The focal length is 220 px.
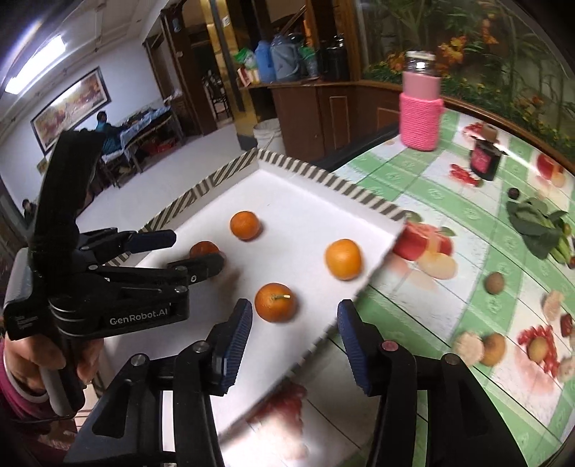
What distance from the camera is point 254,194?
27.6cm

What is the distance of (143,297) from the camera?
0.092 metres

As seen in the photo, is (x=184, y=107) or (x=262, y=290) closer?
(x=262, y=290)

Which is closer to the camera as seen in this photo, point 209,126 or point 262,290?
point 262,290

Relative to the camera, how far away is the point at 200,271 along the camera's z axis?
0.146 m

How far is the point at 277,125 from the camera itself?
163.8 centimetres

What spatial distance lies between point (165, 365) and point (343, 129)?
1494mm

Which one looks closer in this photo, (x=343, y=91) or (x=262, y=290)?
(x=262, y=290)

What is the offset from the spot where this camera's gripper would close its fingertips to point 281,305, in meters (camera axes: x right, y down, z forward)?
(-0.010, 0.006, 0.029)

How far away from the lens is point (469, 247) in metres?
0.189

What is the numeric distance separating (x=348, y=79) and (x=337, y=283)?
134.4 centimetres

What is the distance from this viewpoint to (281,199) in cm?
26.5

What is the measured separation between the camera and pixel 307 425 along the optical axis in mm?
120

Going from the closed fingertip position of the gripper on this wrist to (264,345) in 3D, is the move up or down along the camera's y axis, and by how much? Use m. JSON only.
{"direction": "down", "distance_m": 0.041}

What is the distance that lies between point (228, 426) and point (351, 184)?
0.249 meters

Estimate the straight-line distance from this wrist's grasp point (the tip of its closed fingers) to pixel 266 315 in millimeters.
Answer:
42

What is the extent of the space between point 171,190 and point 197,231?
2.163 m

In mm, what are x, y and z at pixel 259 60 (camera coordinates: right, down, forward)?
(-247, -1347, 1159)

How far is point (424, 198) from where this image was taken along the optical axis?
0.248 meters

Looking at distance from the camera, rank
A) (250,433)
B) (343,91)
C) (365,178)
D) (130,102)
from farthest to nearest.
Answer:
1. (130,102)
2. (343,91)
3. (365,178)
4. (250,433)

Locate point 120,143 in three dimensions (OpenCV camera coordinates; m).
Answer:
(-2.596, -1.563, 2.282)

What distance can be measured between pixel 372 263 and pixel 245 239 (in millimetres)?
133

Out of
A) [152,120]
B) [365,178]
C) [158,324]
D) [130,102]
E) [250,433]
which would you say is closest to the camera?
[158,324]

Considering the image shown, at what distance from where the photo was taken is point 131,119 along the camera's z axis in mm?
2821

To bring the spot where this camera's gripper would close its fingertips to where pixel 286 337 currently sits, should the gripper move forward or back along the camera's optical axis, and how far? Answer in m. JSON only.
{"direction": "forward", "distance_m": 0.036}

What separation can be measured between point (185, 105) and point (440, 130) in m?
3.705

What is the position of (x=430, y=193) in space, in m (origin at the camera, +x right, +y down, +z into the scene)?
(0.185, -0.073, 0.251)
